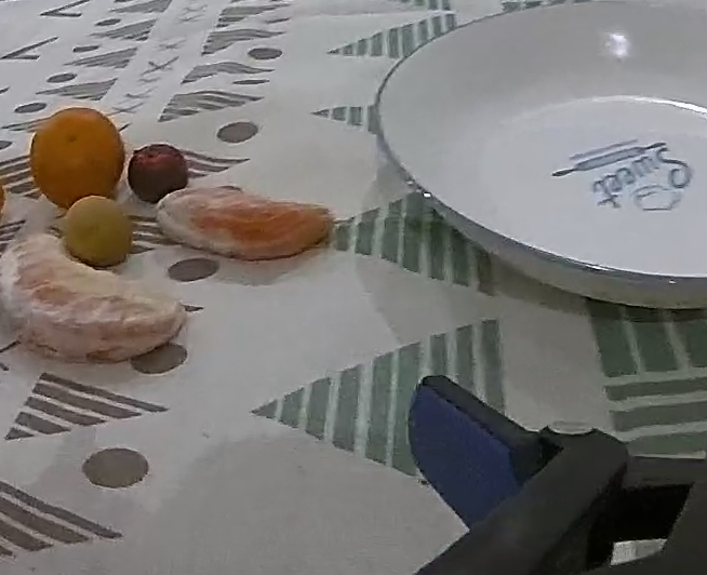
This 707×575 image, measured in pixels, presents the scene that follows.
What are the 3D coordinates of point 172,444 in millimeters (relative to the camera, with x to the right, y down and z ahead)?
(-51, 46, 225)

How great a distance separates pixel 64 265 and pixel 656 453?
8.10 inches

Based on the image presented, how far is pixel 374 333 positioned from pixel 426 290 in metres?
0.025

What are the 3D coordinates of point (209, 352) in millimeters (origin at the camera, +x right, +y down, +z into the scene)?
(-46, 21, 256)

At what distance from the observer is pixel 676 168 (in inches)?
12.02

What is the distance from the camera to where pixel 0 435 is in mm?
230

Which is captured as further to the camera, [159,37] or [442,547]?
[159,37]

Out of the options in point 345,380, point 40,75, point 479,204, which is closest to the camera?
point 345,380

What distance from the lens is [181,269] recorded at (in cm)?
29.2

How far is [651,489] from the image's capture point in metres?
0.088

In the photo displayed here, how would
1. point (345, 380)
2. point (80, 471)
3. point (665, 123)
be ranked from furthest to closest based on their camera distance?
1. point (665, 123)
2. point (345, 380)
3. point (80, 471)

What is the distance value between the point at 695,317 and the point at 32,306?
21.8 centimetres

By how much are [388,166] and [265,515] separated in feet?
0.550

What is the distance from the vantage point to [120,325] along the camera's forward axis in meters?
0.248

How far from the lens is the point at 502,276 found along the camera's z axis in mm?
272

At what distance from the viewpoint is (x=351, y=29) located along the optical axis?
1.460ft

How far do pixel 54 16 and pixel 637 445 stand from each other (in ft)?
1.682

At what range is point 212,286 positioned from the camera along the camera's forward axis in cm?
28.2

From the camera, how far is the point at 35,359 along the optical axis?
25.8cm

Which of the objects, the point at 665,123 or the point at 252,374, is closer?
the point at 252,374

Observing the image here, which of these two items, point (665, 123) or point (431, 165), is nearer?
point (431, 165)

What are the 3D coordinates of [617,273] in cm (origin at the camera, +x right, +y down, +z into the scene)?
(7.2, -0.2, 21.2)

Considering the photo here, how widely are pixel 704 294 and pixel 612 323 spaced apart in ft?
0.132
